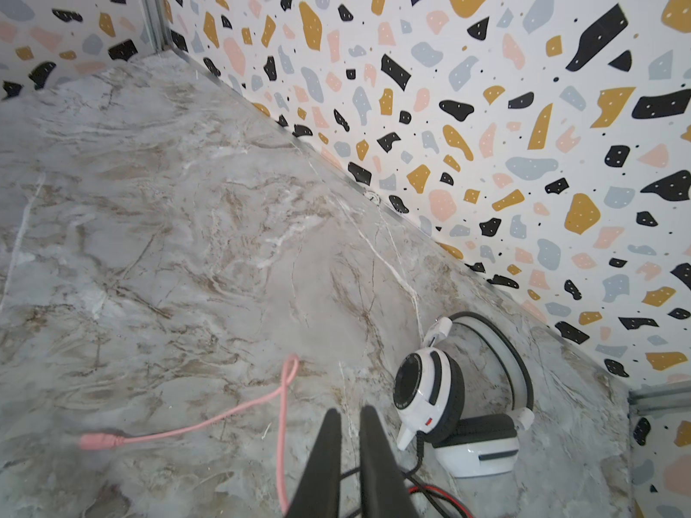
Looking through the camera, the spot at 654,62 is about 29.7 cm away.
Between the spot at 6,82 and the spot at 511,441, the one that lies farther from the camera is the spot at 6,82.
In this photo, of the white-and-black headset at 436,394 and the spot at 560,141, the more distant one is the spot at 560,141.
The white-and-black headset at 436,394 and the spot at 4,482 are 42.2 cm apart.
